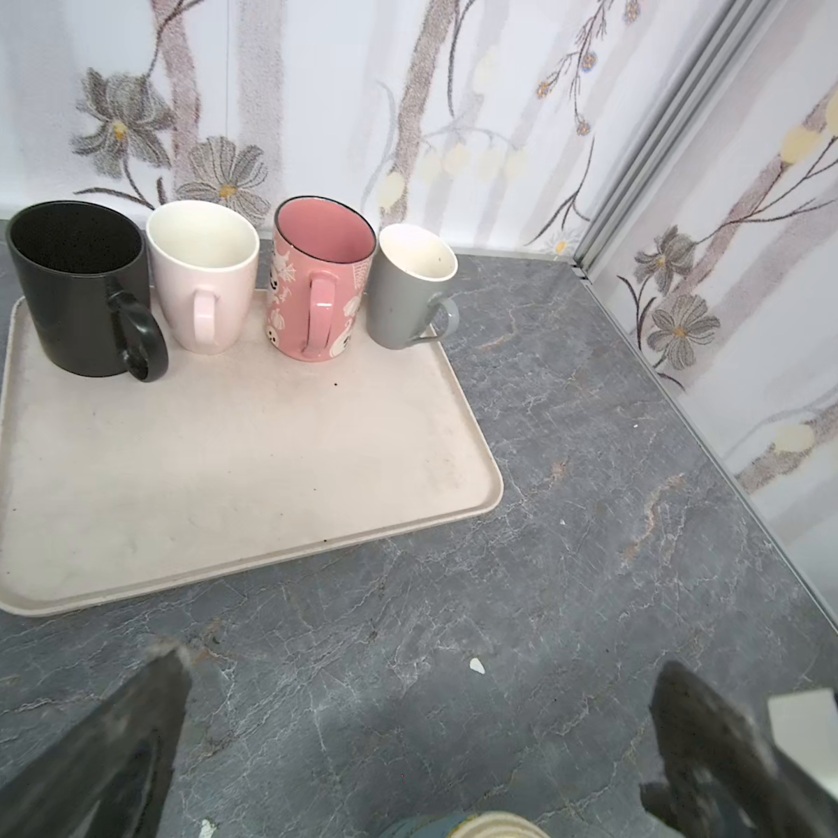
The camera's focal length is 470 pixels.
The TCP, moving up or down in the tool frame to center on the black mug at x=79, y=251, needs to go 3.0cm up.
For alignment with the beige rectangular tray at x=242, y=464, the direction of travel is left.
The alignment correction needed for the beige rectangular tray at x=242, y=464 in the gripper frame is 13.8cm left and 11.6cm down.
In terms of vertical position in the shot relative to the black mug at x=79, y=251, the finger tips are further down.
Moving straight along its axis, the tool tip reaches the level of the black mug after 32.0cm.
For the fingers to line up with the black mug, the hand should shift 26.0cm left.
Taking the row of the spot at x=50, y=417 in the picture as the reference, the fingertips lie below it.
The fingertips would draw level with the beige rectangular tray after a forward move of 26.2cm.
